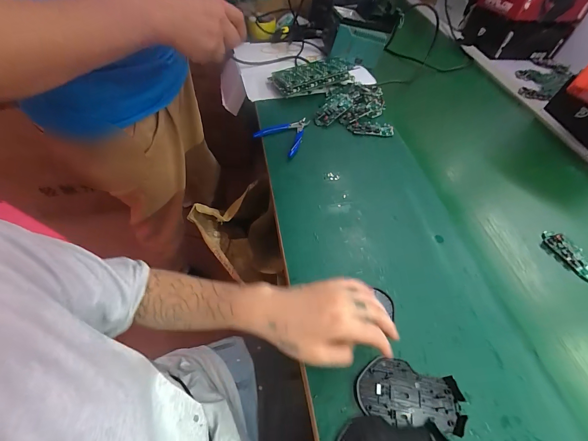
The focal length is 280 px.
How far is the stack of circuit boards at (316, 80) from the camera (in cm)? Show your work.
Edges: (273, 87), (353, 66)
Physical size across the view ≈ 20.6 cm
Apparent size = √((353 − 273)² + (87 − 66)²) = 83 px
Depth = focal length × physical size ÷ apparent size = 280 × 20.6 ÷ 83 = 69.5 cm
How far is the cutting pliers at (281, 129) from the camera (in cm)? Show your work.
Edges: (253, 134), (293, 157)
Physical size across the view ≈ 9.7 cm
Apparent size = √((293 − 253)² + (157 − 134)²) = 46 px
Depth = focal length × physical size ÷ apparent size = 280 × 9.7 ÷ 46 = 59.0 cm
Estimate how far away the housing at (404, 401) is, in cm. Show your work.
Edges: (355, 381), (467, 418)
Physical size across the view ≈ 13.7 cm
Apparent size = √((467 − 355)² + (418 − 381)²) = 118 px
Depth = focal length × physical size ÷ apparent size = 280 × 13.7 ÷ 118 = 32.5 cm
